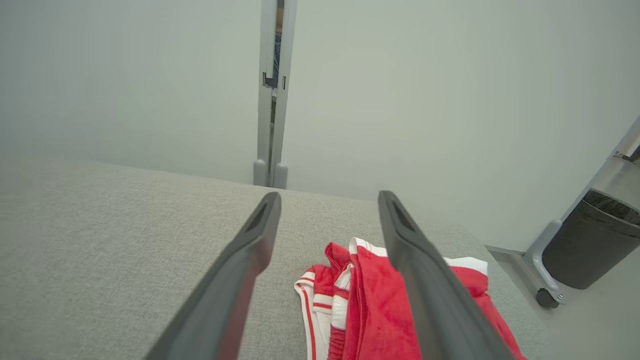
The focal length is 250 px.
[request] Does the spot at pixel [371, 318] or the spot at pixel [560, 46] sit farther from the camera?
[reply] the spot at pixel [560, 46]
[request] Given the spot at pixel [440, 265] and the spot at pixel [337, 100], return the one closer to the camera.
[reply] the spot at pixel [440, 265]
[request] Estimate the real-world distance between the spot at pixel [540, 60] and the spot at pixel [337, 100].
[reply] approximately 52.1 cm
